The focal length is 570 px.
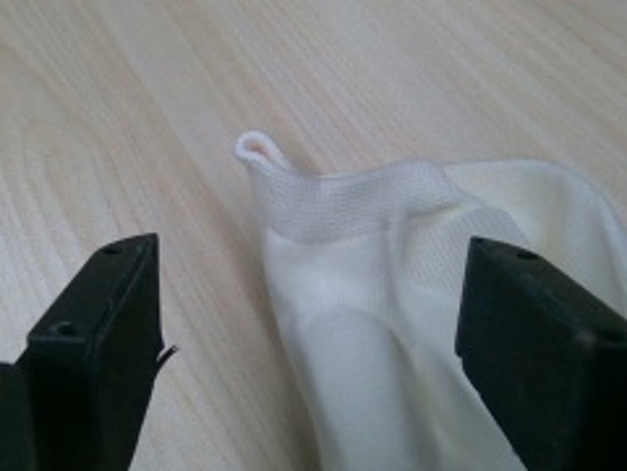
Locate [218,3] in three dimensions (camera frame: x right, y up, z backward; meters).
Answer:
(-0.031, 0.075, -0.182)

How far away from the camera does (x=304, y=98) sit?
0.551 ft

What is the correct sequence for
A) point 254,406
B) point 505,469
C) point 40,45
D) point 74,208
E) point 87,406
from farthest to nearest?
point 40,45 → point 74,208 → point 254,406 → point 505,469 → point 87,406

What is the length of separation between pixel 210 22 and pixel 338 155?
0.208 feet

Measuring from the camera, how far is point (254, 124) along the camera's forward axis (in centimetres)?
16.6

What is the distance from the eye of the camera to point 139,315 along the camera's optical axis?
0.086m

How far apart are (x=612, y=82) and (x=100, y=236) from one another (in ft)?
0.488

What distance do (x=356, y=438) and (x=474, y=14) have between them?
0.130 metres

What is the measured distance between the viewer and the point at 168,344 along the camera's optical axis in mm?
144

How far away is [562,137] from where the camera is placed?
0.160 m

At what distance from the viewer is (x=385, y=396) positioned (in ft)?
0.385

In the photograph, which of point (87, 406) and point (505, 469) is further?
point (505, 469)

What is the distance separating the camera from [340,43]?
0.174 meters

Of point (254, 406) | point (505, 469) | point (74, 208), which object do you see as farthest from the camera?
point (74, 208)

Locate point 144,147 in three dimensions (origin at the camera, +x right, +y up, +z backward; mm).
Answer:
(-50, 26, -164)

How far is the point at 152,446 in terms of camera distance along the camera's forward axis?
13.6 cm

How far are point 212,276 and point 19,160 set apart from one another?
2.87 inches

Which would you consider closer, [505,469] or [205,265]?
[505,469]

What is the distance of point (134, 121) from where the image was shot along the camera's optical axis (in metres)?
0.168

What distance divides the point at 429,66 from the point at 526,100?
1.12 inches

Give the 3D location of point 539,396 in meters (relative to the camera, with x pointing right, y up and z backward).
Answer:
(0.029, -0.021, -0.077)

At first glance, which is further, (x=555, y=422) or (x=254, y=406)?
(x=254, y=406)
